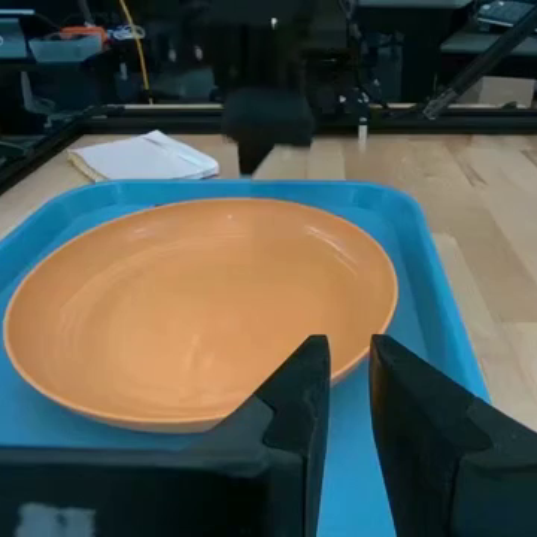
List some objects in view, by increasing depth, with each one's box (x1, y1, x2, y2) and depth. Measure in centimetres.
orange oval plate: [4, 198, 398, 433]; 34.3 cm
white cloth: [67, 131, 219, 182]; 62.3 cm
cardboard box: [458, 76, 534, 107]; 100.5 cm

